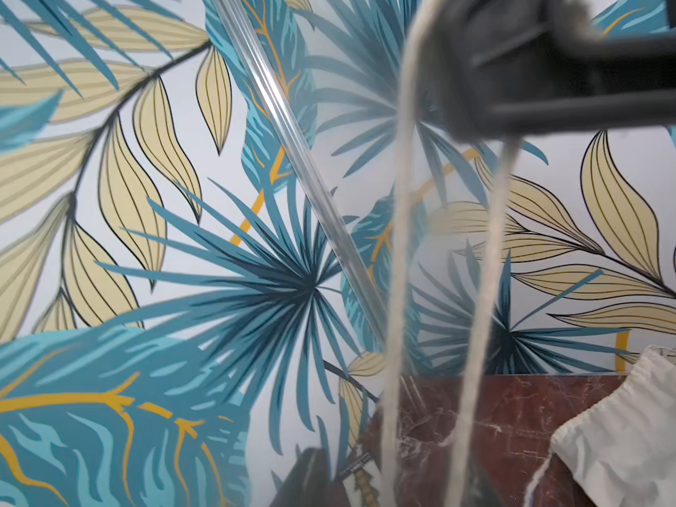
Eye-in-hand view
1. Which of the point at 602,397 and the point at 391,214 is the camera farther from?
point at 391,214
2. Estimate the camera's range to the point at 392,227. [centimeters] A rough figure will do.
70
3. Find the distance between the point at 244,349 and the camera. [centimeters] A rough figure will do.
59
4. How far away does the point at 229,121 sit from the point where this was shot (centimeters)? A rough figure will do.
67
